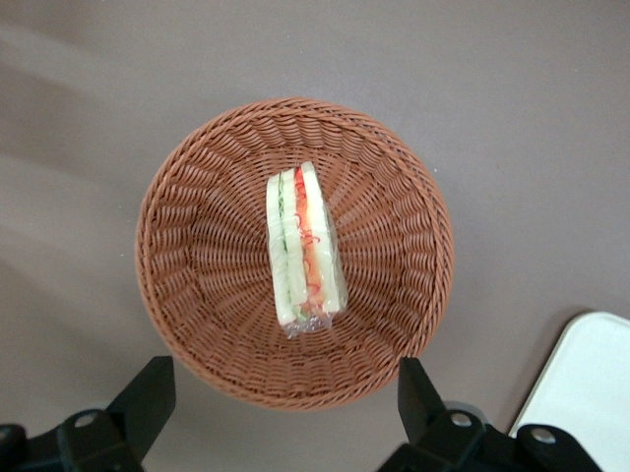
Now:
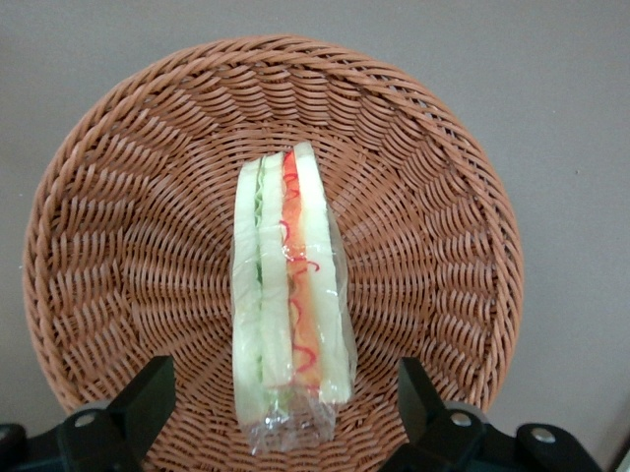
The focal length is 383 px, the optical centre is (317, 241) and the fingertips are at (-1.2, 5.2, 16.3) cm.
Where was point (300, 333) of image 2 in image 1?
[310, 277]
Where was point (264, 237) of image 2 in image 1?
[286, 224]
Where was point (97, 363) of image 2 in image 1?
[182, 313]
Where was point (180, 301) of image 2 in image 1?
[231, 271]
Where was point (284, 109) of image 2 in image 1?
[293, 139]
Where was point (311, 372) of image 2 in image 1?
[317, 296]
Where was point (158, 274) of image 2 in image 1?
[216, 254]
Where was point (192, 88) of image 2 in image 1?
[234, 132]
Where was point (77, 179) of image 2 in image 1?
[165, 195]
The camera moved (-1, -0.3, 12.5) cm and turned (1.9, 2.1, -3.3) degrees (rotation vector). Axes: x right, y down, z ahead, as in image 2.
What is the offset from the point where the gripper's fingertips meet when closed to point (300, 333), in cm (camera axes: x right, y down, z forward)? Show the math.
Match in image 1: (310, 277)
Lens distortion: small
Corrected for the turn = (310, 277) rotated by (-1.9, -2.1, 3.3) degrees = (293, 289)
Parallax in y = 289 - 333 = -44 px
Pixels from centre = 289 - 241 = 48 px
Depth = (focal length * move down - pixels from centre * move ahead) / parallax = (383 * (-0.3) - 48 * 12.5) / (-44) = (-114.9 - 600) / (-44) = -714.9 / (-44) = 16.2 cm
Right of the camera = (x - centre x) * depth / focal length = (300 - 317) * 16.2 / 383 = -0.7 cm
Down from the camera = (y - centre y) * depth / focal length = (333 - 241) * 16.2 / 383 = 3.9 cm
From the fingertips = (right, down, depth) - fingertips = (-0.7, 3.9, 16.2) - (-1.2, 5.2, 16.3) = (0.5, -1.3, -0.1) cm
Between the fingers? maybe
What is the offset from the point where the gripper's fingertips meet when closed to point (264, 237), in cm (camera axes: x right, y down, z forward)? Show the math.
Match in image 1: (286, 224)
Lens distortion: small
Corrected for the turn = (286, 224) rotated by (-1.9, -2.1, 3.3) degrees = (273, 235)
Parallax in x = 273 - 264 = 9 px, too small to triangulate
Depth by eye: about 18.1 cm
Right of the camera = (x - centre x) * depth / focal length = (264 - 317) * 18.1 / 383 = -2.5 cm
Down from the camera = (y - centre y) * depth / focal length = (237 - 241) * 18.1 / 383 = -0.2 cm
From the fingertips = (right, down, depth) - fingertips = (-2.5, -0.2, 18.1) - (-1.2, 5.2, 16.3) = (-1.3, -5.4, 1.8) cm
Between the fingers? no
